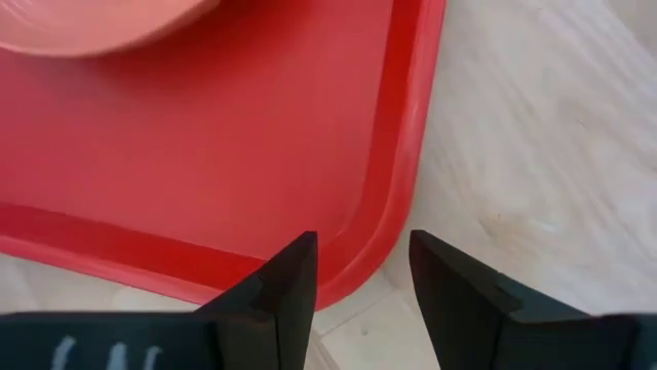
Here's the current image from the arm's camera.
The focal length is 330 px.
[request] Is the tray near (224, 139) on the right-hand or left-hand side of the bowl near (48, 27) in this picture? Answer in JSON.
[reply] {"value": "right"}
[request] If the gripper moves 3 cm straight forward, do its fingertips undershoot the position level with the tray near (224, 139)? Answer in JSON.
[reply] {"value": true}
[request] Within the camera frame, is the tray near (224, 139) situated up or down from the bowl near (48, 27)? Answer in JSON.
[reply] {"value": "down"}
